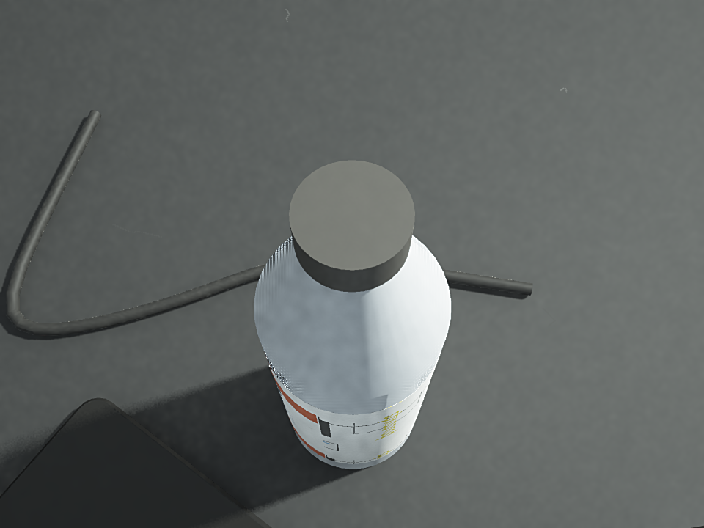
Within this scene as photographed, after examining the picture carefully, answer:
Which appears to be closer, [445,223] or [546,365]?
[546,365]

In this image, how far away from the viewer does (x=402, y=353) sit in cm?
19.4

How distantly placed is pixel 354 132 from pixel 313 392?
9.04 inches

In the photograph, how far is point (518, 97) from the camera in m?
0.41

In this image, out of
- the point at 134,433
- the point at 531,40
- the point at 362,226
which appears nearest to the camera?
the point at 362,226

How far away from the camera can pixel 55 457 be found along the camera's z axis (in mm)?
313

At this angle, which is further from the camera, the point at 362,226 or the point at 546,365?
the point at 546,365

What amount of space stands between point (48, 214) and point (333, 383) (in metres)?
0.24

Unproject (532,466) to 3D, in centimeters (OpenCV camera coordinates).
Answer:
(8.4, 9.5, 31.9)

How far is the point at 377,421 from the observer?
23.2cm

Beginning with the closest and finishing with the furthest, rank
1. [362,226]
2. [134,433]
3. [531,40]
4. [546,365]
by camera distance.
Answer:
[362,226], [134,433], [546,365], [531,40]

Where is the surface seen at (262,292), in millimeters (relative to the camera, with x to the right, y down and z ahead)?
(-27, 9, 208)

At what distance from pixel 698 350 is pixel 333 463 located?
19.1cm

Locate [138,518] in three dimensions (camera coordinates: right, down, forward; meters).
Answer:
(-0.094, 0.113, 0.302)

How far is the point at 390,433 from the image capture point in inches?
10.34

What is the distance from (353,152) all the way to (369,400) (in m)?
0.22

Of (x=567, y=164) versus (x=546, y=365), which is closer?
(x=546, y=365)

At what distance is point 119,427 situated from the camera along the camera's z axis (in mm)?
319

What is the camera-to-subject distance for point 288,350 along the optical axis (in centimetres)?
19.7

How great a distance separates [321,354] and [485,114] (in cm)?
25.9

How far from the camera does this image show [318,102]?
1.344 ft

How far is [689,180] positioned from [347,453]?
252 mm

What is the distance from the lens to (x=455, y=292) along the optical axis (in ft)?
1.17
